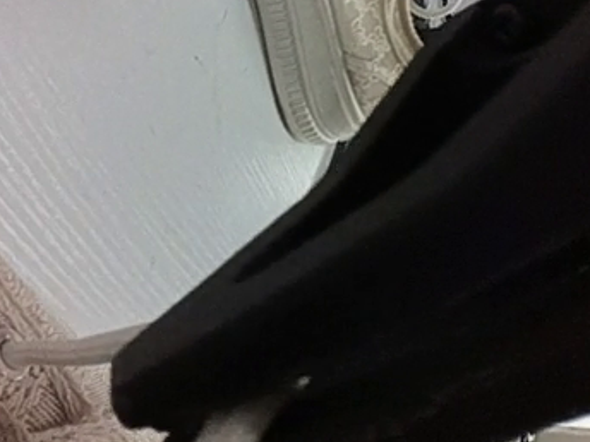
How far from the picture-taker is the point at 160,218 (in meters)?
0.24

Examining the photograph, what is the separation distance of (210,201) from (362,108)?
0.11 m

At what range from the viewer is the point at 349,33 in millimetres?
294

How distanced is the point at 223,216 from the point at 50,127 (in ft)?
0.38

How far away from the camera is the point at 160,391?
0.05 metres

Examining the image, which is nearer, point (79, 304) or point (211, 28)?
point (79, 304)

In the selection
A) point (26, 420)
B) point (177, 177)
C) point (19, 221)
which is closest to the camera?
point (26, 420)

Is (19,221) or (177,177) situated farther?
(177,177)

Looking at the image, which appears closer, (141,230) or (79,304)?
(79,304)

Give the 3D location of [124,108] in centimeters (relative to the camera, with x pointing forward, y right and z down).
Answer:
(21.5, -6.6, -4.2)

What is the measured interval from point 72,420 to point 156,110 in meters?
0.16

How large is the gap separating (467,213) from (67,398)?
0.08 meters

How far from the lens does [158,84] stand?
0.763 ft

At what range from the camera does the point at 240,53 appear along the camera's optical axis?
291 mm

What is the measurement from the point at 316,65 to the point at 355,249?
27.7 cm

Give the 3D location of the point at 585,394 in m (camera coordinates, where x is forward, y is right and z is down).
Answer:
(0.045, 0.025, 0.016)

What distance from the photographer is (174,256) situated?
0.809ft

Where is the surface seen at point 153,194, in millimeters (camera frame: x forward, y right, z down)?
(234, -58, -10)

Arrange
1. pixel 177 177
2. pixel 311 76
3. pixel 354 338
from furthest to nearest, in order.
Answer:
pixel 311 76, pixel 177 177, pixel 354 338

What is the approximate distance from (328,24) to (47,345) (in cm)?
24.0

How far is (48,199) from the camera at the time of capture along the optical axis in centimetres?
18.3

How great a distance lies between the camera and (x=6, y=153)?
0.17 metres

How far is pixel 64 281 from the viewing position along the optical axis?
7.46 inches
